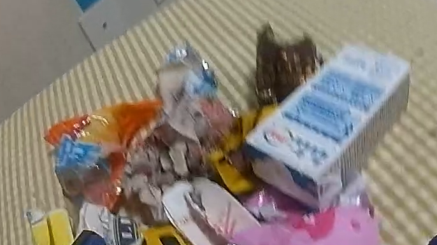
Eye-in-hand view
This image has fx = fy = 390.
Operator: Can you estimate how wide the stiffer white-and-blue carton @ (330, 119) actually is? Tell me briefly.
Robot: Something like 6.0 cm.
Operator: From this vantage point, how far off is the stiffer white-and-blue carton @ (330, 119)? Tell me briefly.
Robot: 22.3 cm from the camera.
